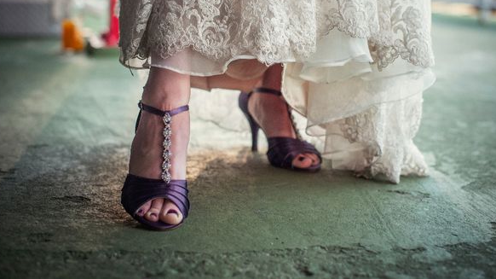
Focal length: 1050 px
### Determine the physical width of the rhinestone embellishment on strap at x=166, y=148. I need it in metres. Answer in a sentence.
The real-world width of the rhinestone embellishment on strap at x=166, y=148 is close to 0.01 meters.

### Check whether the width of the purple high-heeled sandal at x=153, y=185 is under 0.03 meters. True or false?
false

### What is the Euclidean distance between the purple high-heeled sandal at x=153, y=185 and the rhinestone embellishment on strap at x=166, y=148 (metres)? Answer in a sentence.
The distance from the purple high-heeled sandal at x=153, y=185 to the rhinestone embellishment on strap at x=166, y=148 is 0.05 meters.

